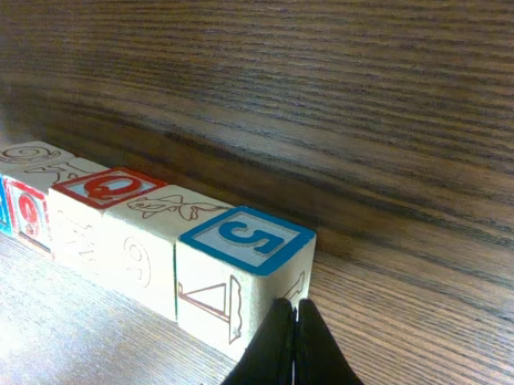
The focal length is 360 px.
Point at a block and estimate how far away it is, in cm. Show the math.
Pixel: (246, 251)
Edges: (213, 346), (263, 212)
Apparent size = √((263 − 213)² + (346 − 212)²) = 143 px
Real size ≈ 4.1 cm
Depth = focal length × real size ÷ apparent size = 360 × 4.1 ÷ 143 = 10.3 cm
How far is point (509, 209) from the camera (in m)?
0.08
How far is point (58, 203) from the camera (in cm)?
12.0
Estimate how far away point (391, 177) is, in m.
0.09
